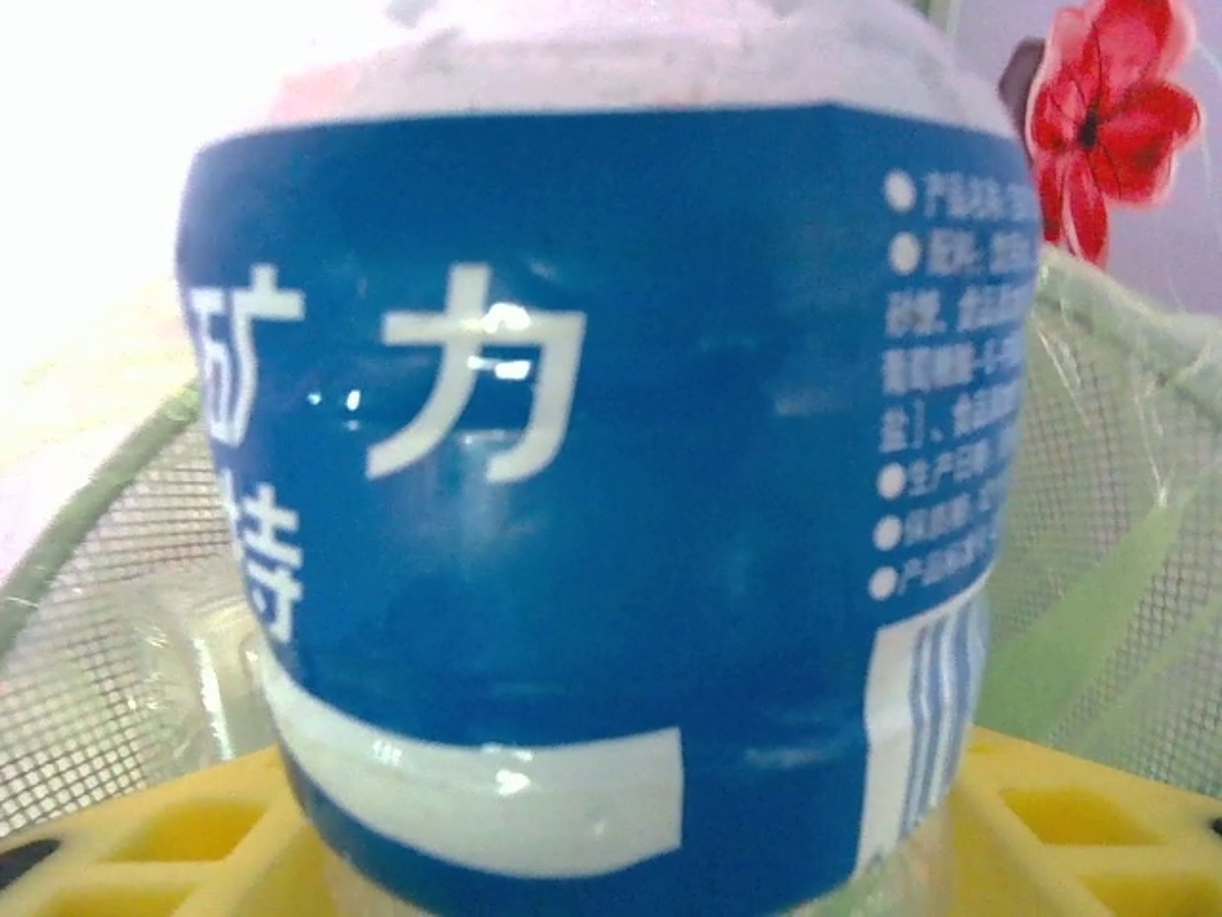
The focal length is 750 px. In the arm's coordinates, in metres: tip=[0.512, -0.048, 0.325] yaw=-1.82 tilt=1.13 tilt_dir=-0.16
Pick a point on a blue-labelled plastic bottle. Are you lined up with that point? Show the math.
Blue-labelled plastic bottle: pixel (611, 497)
Where the gripper would land if lowered straight down: (630, 751)
Gap right in the picture ~ 0.009 m (as if seen from straight overhead; perspective puts the point's pixel left of the landing spot)
Gap up in the picture ~ -0.001 m
Picture right, in the arm's axes = (cos(yaw), sin(yaw)) = (cos(-1.82), sin(-1.82)) = (-0.247, -0.969)
Picture up, in the arm's axes = (-sin(yaw), cos(yaw)) = (0.969, -0.247)
Move = gap right * picture right + gap up * picture up = 0.009 * (-0.247, -0.969) + (-0.001) * (0.969, -0.247) = (-0.003, -0.008) m
Target = tip + move = (0.512, -0.048) + (-0.003, -0.008) = (0.509, -0.056) m
Distance to move = sqrt((-0.003)**2 + (-0.008)**2) = 0.009 m
Lined up (within 0.02 m)? 0.009 < 0.02, so yes
